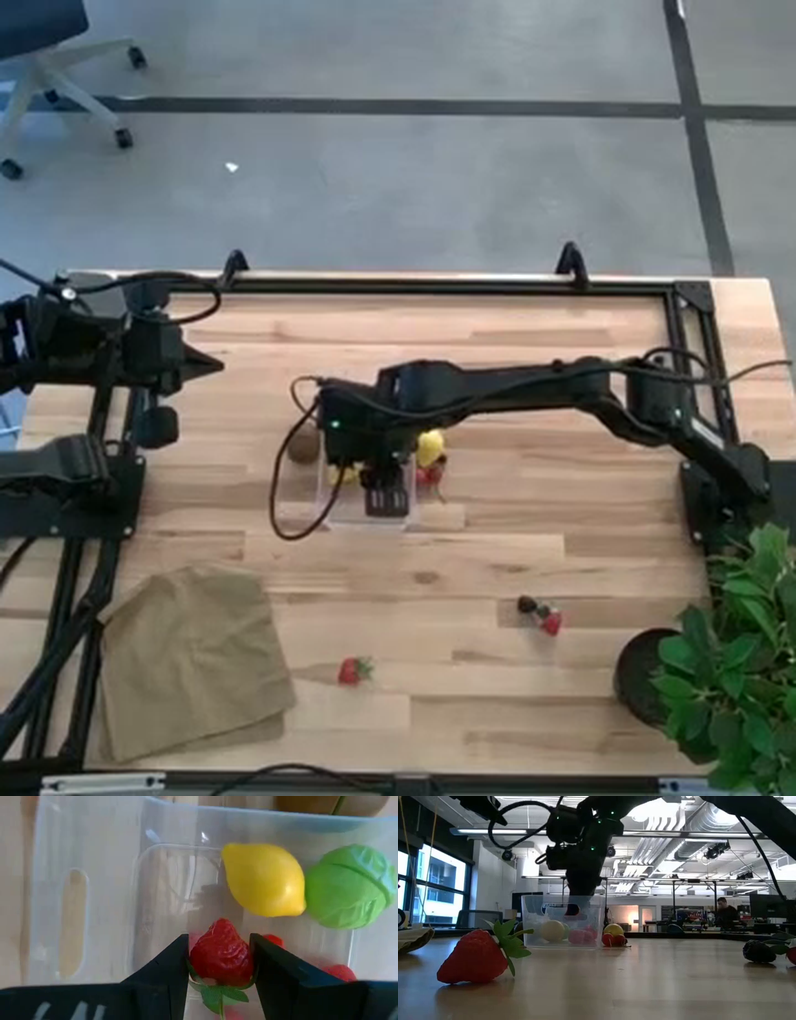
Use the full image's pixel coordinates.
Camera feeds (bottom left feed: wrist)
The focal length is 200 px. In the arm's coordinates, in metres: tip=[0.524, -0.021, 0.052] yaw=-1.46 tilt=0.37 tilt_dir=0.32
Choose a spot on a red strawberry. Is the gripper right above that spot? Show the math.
Red strawberry: at (221, 959)
Spot straight below the gripper: (221, 943)
Error right in the picture ≈ 0.000 m
Error up in the picture ≈ -0.004 m
Picture right, in the arm's axes = (cos(yaw), sin(yaw)) = (cos(-1.46), sin(-1.46)) = (0.111, -0.994)
Picture up, in the arm's axes = (-sin(yaw), cos(yaw)) = (0.994, 0.111)
Move = error right · picture right + error up · picture up = 0.000 · (0.111, -0.994) + (-0.004) · (0.994, 0.111) = (-0.004, 0.000) m
Goal = tip + move = (0.524, -0.021) + (-0.004, 0.000) = (0.520, -0.021) m
Length of the move = √((-0.004)² + 0.000²) = 0.004 m
Lined up (within 0.02 m)? 0.004 < 0.02, so yes
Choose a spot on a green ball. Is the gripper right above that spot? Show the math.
Green ball: at (348, 878)
Spot straight below the gripper: (221, 943)
Error right in the picture ≈ 0.070 m
Error up in the picture ≈ 0.035 m
Picture right, in the arm's axes = (cos(yaw), sin(yaw)) = (cos(-1.46), sin(-1.46)) = (0.111, -0.994)
Picture up, in the arm's axes = (-sin(yaw), cos(yaw)) = (0.994, 0.111)
Move = error right · picture right + error up · picture up = 0.070 · (0.111, -0.994) + 0.035 · (0.994, 0.111) = (0.043, -0.066) m
Goal = tip + move = (0.524, -0.021) + (0.043, -0.066) = (0.567, -0.087) m
Length of the move = √(0.043² + (-0.066)²) = 0.079 m
Lined up (within 0.02 m)? 0.079 ≥ 0.02, so no
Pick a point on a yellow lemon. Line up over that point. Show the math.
Yellow lemon: at (264, 879)
Spot straight below the gripper: (221, 943)
Error right in the picture ≈ 0.025 m
Error up in the picture ≈ 0.035 m
Picture right, in the arm's axes = (cos(yaw), sin(yaw)) = (cos(-1.46), sin(-1.46)) = (0.111, -0.994)
Picture up, in the arm's axes = (-sin(yaw), cos(yaw)) = (0.994, 0.111)
Move = error right · picture right + error up · picture up = 0.025 · (0.111, -0.994) + 0.035 · (0.994, 0.111) = (0.038, -0.021) m
Goal = tip + move = (0.524, -0.021) + (0.038, -0.021) = (0.562, -0.042) m
Length of the move = √(0.038² + (-0.021)²) = 0.043 m
Lined up before the move (within 0.02 m)? 0.043 ≥ 0.02, so no
